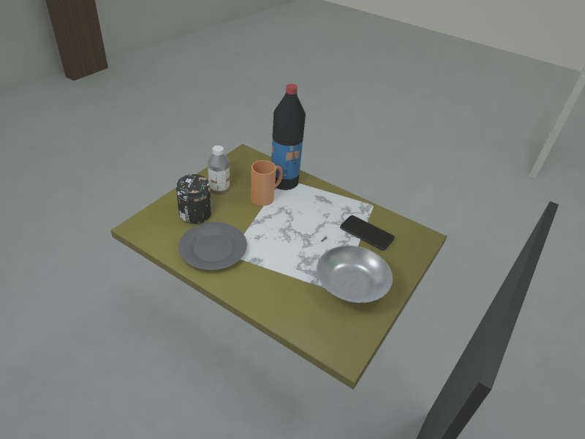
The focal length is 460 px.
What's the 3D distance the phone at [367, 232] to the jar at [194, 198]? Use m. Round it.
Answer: 0.5
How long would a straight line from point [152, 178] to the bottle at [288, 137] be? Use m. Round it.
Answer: 1.7
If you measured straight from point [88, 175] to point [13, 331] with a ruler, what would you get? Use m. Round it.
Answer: 1.1
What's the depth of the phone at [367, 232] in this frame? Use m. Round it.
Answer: 1.3
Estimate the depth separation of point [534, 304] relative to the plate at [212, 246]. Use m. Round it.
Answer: 1.1
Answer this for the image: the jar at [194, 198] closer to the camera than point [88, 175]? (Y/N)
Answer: Y.
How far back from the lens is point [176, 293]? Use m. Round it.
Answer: 2.1
